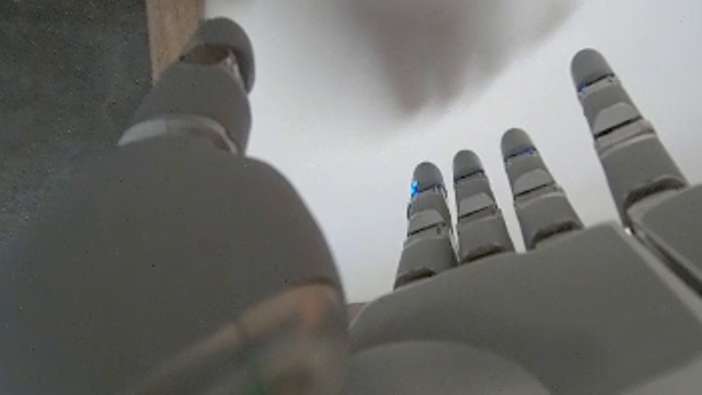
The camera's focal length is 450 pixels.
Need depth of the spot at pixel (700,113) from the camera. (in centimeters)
Estimated at 30.5 cm.

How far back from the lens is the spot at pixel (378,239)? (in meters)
About 0.459 m.

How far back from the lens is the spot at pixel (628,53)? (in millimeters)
Somewhere near 227 mm.

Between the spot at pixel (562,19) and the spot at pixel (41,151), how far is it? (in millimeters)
Estimated: 991 mm.

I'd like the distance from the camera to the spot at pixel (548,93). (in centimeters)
About 25.4 cm from the camera.

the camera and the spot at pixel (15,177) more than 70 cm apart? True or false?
True.

